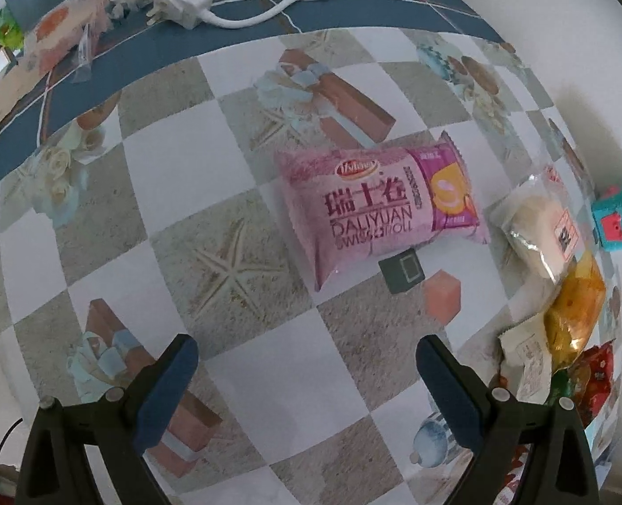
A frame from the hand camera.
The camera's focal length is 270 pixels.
### Point to the pink Swiss roll pack, then give the depth in meters. Don't guess: give "absent" if it isn't shown.
(377, 209), 0.106 m

### Which is nearest the camera out of pixel (164, 396) and pixel (418, 289)?
That's pixel (164, 396).

### Which is closer to the camera if you compare pixel (530, 167) and pixel (350, 248)?
Pixel (350, 248) is nearer the lens.

